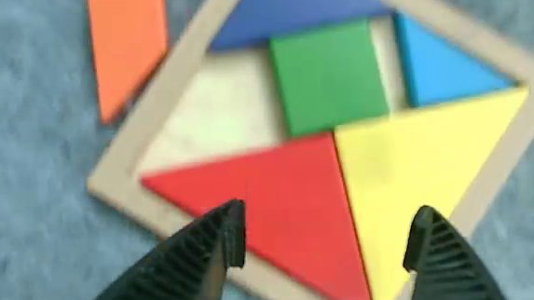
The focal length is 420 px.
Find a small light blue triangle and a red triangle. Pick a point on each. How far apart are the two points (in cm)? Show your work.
Small light blue triangle: at (437, 66), depth ≈ 14.6 cm
Red triangle: at (271, 197), depth ≈ 14.5 cm
Offset in the image plane ≈ 7.3 cm
Depth offset = 14.6 - 14.5 = 0.1 cm
Total distance = sqrt(offset in the image plane^2 + depth offset^2) = sqrt(7.3^2 + 0.1^2) = 7.3 cm
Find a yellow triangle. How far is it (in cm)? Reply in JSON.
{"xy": [419, 160], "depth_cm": 14.4}
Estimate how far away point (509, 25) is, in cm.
15.3
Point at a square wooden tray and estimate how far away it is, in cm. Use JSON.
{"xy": [190, 48], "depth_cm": 14.8}
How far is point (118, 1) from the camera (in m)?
0.15
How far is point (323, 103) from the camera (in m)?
0.14
